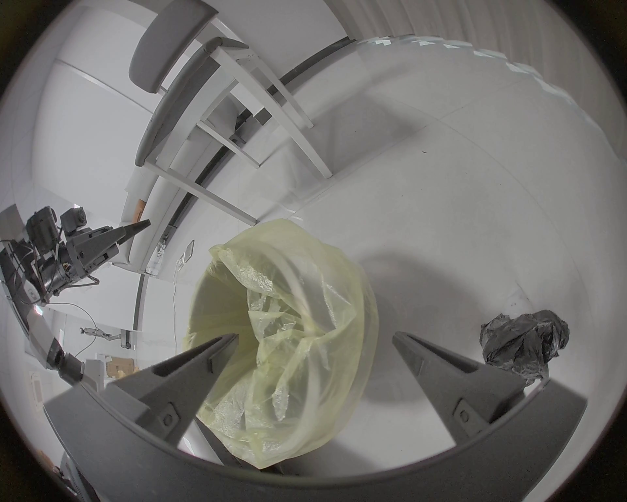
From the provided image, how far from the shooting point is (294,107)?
55.8 centimetres

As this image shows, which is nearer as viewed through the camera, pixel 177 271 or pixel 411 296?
pixel 411 296

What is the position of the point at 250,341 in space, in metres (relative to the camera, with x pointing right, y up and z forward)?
(-0.110, -0.158, 0.269)

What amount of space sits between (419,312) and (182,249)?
1548mm

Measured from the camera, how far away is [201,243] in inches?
36.39

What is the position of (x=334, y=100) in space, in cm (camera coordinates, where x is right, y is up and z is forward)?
(10.2, 72.4, 64.0)

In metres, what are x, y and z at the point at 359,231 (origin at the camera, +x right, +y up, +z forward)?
(0.105, 0.048, 0.377)

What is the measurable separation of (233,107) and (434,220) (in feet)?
6.426

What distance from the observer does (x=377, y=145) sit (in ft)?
1.375

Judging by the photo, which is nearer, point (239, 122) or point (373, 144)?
point (373, 144)

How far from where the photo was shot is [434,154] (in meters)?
0.317

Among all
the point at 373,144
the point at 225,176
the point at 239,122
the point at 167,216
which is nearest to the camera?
the point at 373,144

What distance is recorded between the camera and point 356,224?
386mm

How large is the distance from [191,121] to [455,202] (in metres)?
0.585

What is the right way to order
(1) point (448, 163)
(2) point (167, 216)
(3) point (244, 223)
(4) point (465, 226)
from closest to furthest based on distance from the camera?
(4) point (465, 226), (1) point (448, 163), (3) point (244, 223), (2) point (167, 216)

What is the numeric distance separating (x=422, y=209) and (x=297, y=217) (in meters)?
0.339

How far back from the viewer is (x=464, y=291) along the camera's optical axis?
0.734ft

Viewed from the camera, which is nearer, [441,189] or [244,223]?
[441,189]

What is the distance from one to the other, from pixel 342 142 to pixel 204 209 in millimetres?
1101

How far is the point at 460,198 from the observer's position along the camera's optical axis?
0.867 ft

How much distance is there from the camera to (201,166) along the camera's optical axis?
1.114m

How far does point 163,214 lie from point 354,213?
73.00 inches

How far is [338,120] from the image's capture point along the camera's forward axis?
22.26 inches
